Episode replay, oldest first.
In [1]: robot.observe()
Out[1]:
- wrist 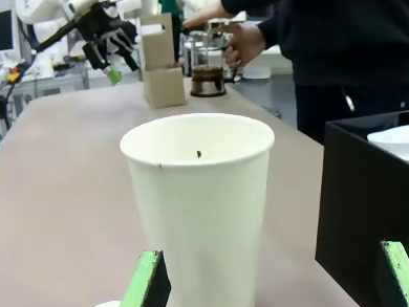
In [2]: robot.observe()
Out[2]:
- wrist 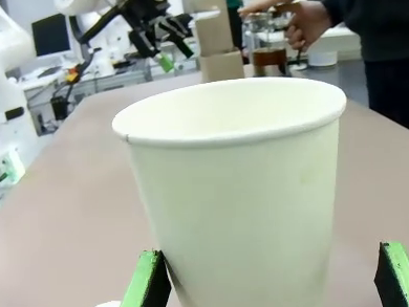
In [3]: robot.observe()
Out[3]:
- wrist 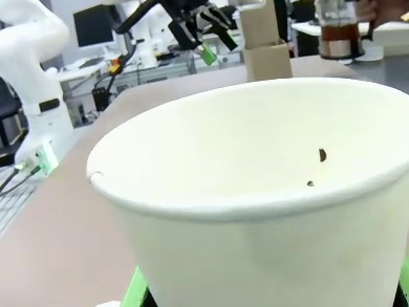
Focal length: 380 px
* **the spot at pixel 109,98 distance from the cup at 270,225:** 2.46 metres.
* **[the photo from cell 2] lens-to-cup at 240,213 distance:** 0.11 metres.
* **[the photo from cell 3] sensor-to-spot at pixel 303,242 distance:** 0.06 metres.
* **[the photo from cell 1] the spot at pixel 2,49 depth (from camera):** 2.93 metres.
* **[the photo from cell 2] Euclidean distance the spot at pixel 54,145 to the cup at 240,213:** 0.70 metres.
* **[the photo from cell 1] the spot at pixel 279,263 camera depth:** 0.36 metres.
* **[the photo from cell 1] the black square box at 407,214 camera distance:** 0.22 metres.
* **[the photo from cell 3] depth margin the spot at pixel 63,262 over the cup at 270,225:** 0.28 metres.
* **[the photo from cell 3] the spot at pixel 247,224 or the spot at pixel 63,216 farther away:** The spot at pixel 63,216.
